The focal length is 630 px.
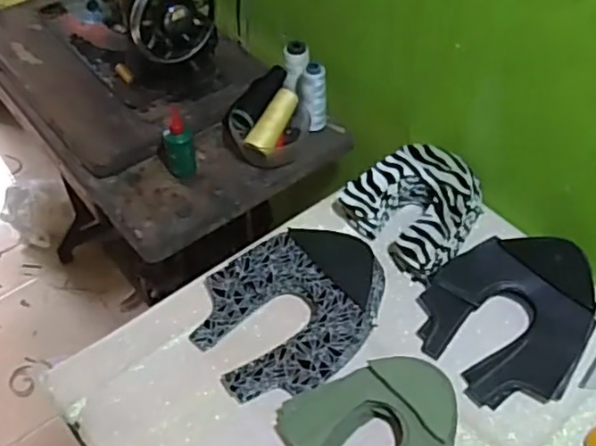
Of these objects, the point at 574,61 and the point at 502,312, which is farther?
the point at 502,312

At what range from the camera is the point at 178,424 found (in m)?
0.701

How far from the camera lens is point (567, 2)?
0.658m

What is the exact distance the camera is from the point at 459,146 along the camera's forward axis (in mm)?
899

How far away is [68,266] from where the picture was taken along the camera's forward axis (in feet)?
5.741

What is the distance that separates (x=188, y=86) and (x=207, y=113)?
78mm

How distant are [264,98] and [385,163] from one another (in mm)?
226

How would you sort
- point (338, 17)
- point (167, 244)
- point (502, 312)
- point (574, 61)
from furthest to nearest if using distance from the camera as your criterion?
point (338, 17) > point (167, 244) > point (502, 312) > point (574, 61)

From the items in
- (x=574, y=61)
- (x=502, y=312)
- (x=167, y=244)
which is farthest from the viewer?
(x=167, y=244)

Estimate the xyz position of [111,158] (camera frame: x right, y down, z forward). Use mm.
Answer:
(-282, -98, 959)

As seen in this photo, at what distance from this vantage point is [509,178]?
857mm

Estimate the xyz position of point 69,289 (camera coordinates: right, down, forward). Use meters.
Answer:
(-0.628, 0.182, 1.742)

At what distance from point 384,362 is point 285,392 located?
0.117m

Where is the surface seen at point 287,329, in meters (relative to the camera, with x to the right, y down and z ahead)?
(-0.012, 0.128, 0.765)

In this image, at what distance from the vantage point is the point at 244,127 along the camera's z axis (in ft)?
3.124

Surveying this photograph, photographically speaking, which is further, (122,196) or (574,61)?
(122,196)

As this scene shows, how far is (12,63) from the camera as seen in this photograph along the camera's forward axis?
1.094m

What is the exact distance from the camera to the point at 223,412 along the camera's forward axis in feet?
2.337

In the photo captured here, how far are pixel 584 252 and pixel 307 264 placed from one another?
356 millimetres

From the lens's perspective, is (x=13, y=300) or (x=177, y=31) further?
(x=13, y=300)

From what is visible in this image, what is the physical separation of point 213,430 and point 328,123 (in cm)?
53.6

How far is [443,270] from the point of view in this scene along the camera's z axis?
81.0cm

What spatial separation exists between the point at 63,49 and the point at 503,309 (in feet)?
2.793
